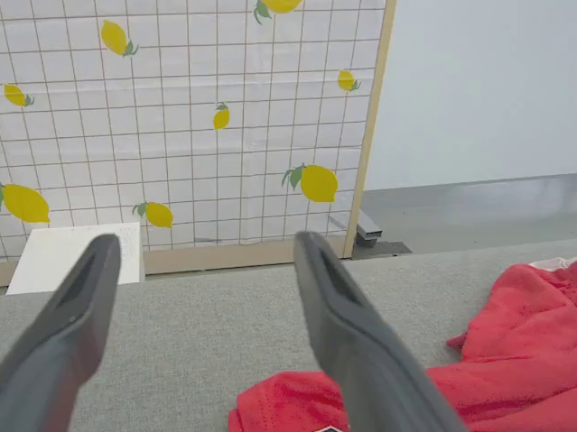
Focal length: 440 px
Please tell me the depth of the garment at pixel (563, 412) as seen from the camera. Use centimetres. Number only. 27.2
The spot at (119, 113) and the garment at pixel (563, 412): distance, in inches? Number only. 28.4
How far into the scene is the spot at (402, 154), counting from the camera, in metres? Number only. 1.216
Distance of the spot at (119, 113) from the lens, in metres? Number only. 0.752
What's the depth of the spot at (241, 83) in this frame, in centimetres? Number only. 79.9
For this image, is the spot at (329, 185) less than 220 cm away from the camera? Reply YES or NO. YES.
